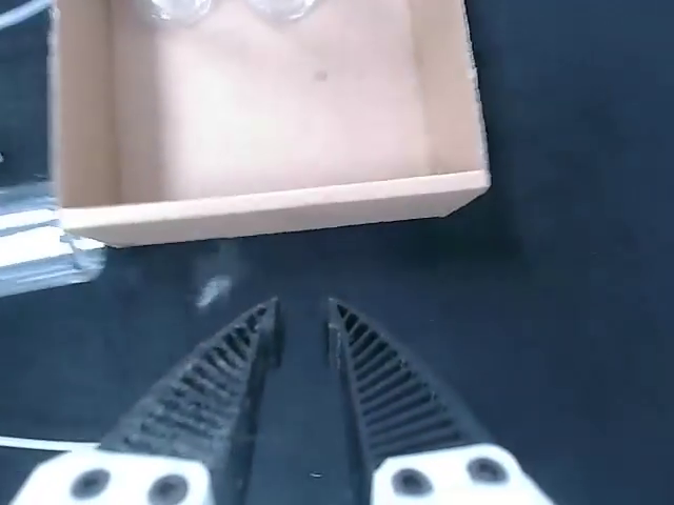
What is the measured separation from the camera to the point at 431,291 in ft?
0.72

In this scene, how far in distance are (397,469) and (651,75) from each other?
0.825 ft

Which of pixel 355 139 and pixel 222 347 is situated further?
pixel 355 139

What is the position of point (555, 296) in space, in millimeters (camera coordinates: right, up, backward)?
(103, -23, -221)

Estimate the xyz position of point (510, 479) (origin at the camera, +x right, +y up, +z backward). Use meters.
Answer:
(0.028, -0.036, -0.075)

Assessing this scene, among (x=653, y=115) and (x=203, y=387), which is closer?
(x=203, y=387)

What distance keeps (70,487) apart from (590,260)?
22.3 cm

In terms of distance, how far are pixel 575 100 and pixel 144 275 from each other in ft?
0.72

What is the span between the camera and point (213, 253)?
21.6 centimetres

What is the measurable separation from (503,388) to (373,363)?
0.14 metres

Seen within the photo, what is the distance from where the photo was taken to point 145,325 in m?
0.21

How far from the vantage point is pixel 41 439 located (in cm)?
20.2

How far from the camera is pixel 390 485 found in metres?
0.07

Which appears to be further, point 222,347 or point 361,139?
point 361,139

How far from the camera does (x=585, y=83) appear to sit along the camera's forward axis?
235mm

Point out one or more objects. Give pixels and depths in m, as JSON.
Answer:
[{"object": "cardboard box", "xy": [263, 209], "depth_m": 0.168}]

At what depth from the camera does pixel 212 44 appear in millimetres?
226

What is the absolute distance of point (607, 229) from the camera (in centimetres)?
22.6
